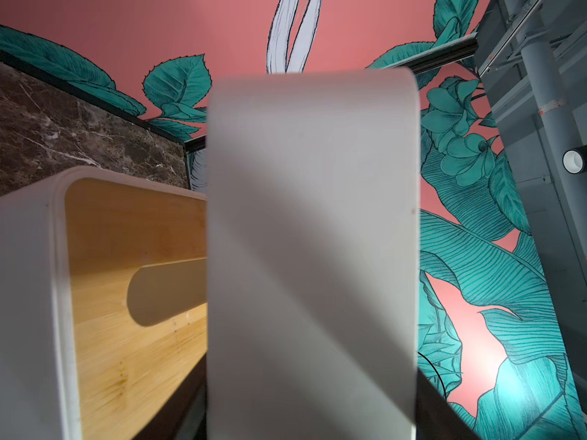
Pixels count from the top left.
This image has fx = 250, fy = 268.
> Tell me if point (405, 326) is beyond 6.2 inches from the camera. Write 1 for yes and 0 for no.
0
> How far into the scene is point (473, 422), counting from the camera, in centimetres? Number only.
64.5
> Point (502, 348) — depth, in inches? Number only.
24.6
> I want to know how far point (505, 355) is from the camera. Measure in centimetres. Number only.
62.5
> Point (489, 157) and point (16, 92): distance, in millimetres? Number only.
1039
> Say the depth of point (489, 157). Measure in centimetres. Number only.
64.7
